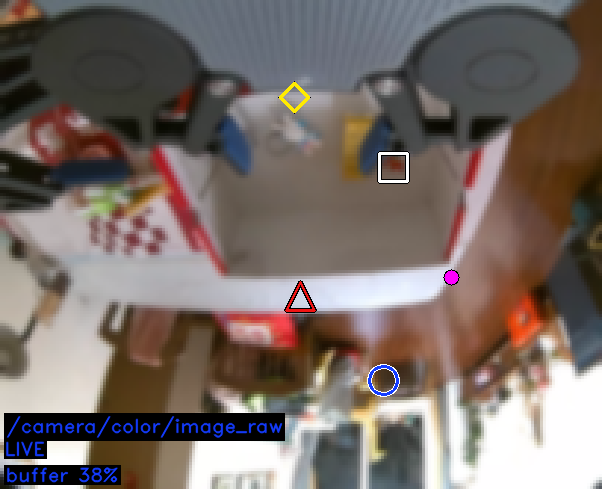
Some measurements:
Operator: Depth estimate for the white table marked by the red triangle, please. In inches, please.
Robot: 22.1 in
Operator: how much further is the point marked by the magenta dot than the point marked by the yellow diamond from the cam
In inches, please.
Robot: 55.3 in
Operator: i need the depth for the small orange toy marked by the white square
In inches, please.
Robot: 12.6 in
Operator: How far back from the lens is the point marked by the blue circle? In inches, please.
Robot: 128.9 in
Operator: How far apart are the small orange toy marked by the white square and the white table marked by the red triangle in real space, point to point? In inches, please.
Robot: 13.2 in
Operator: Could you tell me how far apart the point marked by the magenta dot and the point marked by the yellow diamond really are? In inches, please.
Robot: 69.5 in
